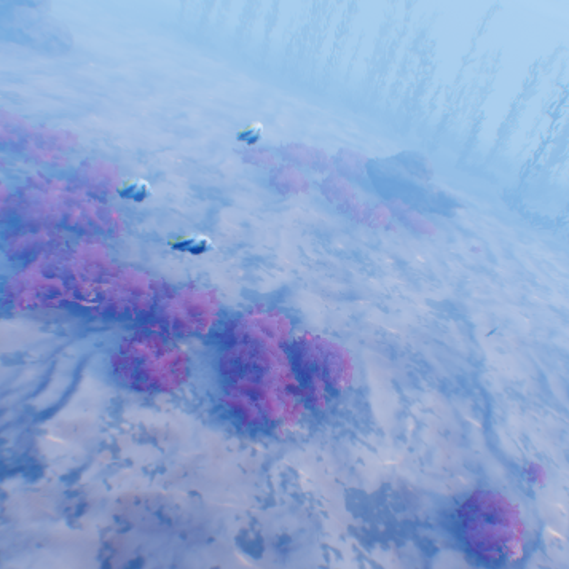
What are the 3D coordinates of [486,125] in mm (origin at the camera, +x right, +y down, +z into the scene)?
(21648, -16815, 52971)

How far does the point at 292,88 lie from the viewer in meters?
34.1

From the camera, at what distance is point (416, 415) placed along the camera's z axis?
9.51 meters

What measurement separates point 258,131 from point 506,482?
27.9ft

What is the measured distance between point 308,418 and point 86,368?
3.64 metres

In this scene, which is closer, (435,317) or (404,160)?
(435,317)

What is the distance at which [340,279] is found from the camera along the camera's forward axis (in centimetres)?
1328

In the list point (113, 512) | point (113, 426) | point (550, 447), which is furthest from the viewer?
point (550, 447)

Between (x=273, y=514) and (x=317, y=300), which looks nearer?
(x=273, y=514)

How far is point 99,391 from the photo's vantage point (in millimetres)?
7904

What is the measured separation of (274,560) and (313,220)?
1141cm

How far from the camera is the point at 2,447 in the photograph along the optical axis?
668cm

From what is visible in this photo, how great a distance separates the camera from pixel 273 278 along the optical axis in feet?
40.4

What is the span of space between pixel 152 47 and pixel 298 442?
28789 mm

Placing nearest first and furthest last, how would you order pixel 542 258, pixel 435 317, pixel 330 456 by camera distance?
pixel 330 456, pixel 435 317, pixel 542 258

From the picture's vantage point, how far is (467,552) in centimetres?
716

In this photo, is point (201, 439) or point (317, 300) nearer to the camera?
point (201, 439)

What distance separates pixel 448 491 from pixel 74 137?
13.3 metres

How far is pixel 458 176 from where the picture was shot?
2803 centimetres

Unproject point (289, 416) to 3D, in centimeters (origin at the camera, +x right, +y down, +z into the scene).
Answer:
(11, 216, 824)

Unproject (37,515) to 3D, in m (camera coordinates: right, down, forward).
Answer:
(-2.73, 2.59, 5.88)

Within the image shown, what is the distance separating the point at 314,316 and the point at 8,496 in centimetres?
682

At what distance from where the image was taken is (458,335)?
12632 millimetres
